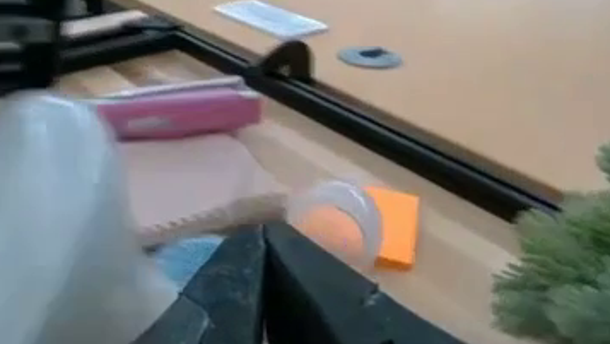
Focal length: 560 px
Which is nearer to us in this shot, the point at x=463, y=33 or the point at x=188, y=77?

the point at x=188, y=77

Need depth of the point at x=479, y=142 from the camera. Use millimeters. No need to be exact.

roughly 514 millimetres

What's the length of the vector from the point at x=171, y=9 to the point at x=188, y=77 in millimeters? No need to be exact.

roughly 285 millimetres

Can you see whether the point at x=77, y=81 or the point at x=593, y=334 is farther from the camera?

the point at x=77, y=81

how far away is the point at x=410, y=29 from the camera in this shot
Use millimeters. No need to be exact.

roughly 793 millimetres

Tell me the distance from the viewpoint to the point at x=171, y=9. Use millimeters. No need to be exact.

roughly 821 millimetres

